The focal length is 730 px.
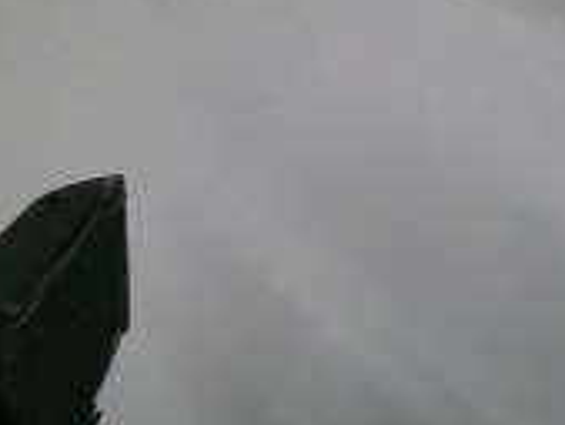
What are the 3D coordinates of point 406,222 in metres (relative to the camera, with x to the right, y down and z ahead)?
(0.027, 0.002, 0.156)

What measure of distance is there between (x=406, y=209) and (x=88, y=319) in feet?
0.296

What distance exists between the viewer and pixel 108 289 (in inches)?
3.52

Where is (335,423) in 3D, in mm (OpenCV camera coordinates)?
(10, 37, 132)

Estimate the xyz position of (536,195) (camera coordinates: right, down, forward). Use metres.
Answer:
(0.055, -0.004, 0.155)

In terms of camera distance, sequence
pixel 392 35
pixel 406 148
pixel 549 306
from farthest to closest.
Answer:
1. pixel 392 35
2. pixel 406 148
3. pixel 549 306

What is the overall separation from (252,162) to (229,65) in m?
0.036

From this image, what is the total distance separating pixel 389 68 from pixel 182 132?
0.055 metres

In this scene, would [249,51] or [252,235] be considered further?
[249,51]

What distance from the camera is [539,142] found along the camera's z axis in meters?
0.164

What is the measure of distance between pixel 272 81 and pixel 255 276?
0.059 m

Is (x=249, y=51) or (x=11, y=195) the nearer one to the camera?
(x=11, y=195)

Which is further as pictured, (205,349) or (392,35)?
(392,35)

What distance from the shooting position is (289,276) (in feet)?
0.499

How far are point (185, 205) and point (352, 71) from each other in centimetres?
5.7

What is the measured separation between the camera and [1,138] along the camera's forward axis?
18.9cm

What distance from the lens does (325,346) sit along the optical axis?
14.1 centimetres

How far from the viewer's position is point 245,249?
0.157 meters

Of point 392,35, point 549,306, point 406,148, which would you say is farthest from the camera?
point 392,35

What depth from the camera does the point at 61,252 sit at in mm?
77

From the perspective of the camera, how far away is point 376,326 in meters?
0.142

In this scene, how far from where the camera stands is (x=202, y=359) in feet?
0.470
